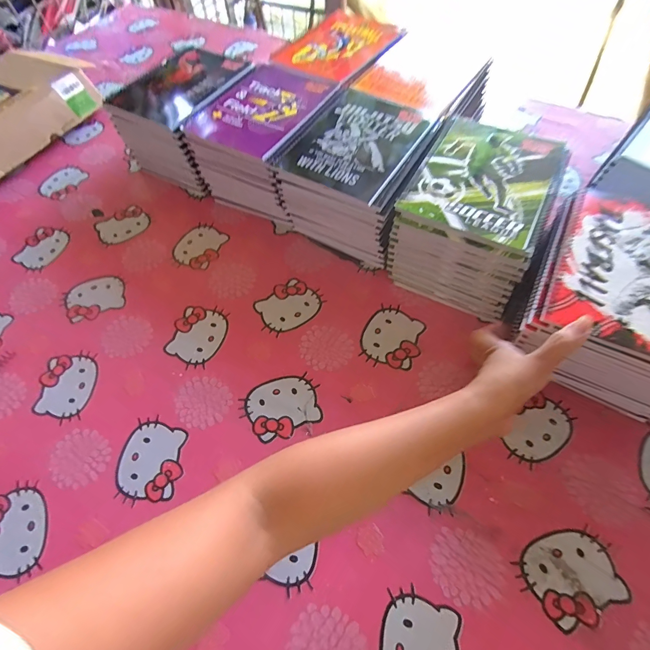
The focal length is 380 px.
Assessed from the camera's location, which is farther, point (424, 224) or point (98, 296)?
point (98, 296)

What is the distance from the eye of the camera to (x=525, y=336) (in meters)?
0.398

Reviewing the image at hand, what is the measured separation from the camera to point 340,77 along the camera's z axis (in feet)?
1.914

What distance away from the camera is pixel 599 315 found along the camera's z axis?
0.355 m

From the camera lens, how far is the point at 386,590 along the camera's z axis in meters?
0.348

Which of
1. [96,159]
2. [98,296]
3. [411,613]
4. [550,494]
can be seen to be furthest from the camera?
[96,159]

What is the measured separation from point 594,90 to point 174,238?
1319 millimetres

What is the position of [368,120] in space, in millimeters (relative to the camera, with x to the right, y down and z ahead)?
(60, -285, 527)

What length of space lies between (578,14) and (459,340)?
1.526 meters

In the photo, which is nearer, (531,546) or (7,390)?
(531,546)

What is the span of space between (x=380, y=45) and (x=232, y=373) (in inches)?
23.51

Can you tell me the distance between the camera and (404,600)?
34.4 cm

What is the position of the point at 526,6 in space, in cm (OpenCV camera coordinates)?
(73.7, -116.6, 138.3)

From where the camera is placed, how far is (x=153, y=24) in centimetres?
101.9

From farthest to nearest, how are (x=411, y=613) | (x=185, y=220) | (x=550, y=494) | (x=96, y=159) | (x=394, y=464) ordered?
1. (x=96, y=159)
2. (x=185, y=220)
3. (x=550, y=494)
4. (x=411, y=613)
5. (x=394, y=464)

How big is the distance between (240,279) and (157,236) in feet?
0.550

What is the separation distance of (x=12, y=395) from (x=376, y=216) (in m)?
0.500

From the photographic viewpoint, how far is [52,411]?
1.480 feet

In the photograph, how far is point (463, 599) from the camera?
34.2cm

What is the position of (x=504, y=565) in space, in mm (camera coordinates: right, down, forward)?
(168, 225, 354)

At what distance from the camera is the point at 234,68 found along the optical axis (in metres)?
0.613

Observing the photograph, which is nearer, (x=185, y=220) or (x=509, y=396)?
(x=509, y=396)

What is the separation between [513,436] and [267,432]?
0.270m
